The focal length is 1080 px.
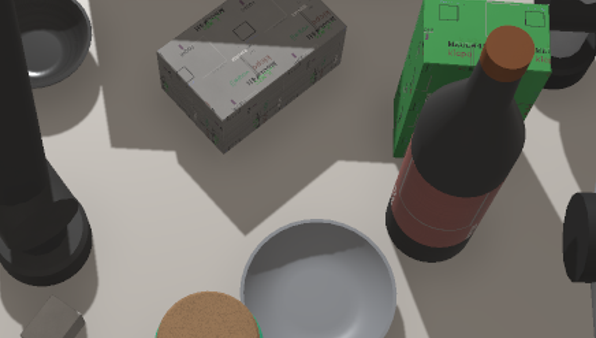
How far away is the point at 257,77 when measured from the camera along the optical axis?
0.900 m

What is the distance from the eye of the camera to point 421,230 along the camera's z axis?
0.855m

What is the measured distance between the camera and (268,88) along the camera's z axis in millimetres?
901

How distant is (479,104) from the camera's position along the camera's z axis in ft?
2.284

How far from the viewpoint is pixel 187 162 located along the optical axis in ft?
3.084

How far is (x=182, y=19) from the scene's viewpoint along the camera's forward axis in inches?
39.18

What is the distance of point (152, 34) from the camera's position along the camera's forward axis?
98.7cm

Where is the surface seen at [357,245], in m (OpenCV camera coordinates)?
(0.050, 0.064, 0.900)

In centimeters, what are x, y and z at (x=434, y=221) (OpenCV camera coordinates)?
(10.5, 4.0, 82.8)

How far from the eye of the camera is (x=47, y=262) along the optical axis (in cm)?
86.2

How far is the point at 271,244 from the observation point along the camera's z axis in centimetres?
89.3

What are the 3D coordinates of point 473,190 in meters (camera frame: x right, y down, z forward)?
(0.125, 0.016, 0.766)
